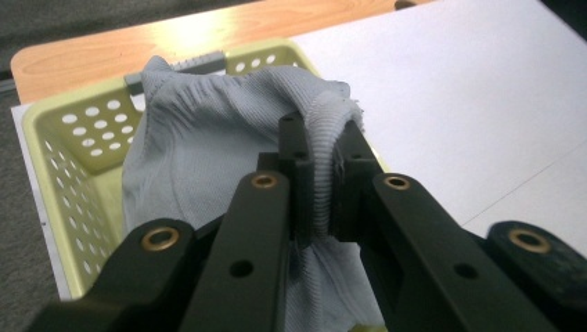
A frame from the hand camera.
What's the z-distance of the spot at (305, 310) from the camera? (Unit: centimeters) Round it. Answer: I'd estimate 10 centimeters.
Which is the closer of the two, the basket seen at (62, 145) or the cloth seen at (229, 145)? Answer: It looks like the cloth is nearer.
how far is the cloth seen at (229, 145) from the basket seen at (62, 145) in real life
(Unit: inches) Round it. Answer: That's roughly 7 inches.
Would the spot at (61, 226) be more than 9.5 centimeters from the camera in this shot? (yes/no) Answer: Yes
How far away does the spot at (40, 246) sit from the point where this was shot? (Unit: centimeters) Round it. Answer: 88 centimeters or so.
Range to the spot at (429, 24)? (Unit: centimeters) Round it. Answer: The depth is 46 centimeters.
